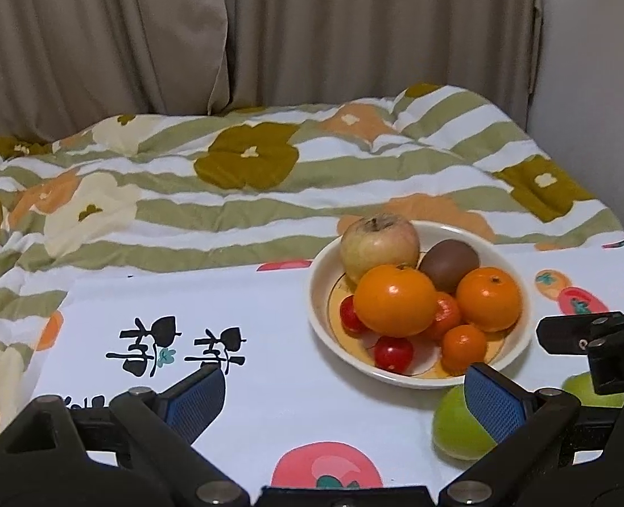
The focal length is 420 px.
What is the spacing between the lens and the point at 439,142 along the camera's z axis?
1068mm

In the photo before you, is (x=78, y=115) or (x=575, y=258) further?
(x=78, y=115)

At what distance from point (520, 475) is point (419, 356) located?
27.2 centimetres

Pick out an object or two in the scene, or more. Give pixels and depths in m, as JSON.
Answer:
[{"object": "cloth", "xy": [237, 391], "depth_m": 0.315}, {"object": "cream bowl", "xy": [319, 312], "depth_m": 0.347}]

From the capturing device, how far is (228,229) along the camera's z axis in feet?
2.69

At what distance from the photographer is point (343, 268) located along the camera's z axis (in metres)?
0.40

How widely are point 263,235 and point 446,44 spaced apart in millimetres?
983

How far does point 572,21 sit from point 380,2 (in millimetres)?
605

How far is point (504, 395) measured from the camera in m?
0.10

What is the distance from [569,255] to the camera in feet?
1.39

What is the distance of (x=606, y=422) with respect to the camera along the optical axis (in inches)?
2.97

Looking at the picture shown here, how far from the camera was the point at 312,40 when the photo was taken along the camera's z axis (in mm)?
1224

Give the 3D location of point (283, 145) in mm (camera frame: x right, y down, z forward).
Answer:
(-67, -248, 958)

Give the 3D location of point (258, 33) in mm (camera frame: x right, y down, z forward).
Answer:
(-171, -668, 1161)

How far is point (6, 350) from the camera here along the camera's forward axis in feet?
1.93

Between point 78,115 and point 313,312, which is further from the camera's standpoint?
point 78,115

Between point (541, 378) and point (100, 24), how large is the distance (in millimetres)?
1411

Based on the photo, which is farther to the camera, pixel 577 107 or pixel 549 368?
pixel 577 107
